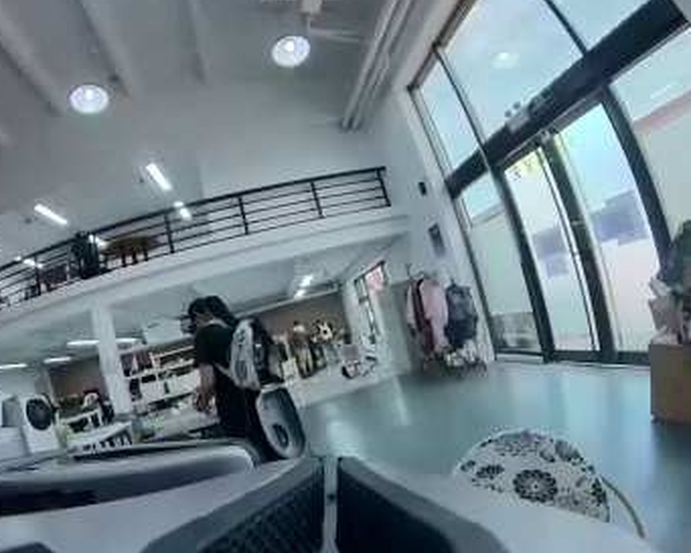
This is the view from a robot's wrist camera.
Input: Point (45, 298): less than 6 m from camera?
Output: yes
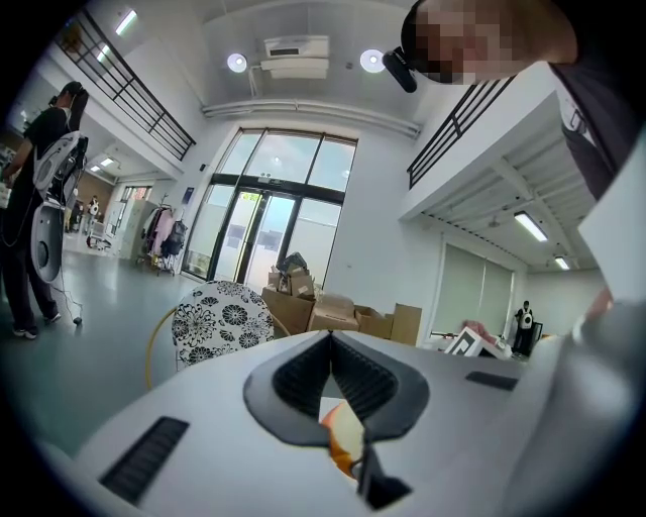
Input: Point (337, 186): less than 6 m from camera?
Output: yes
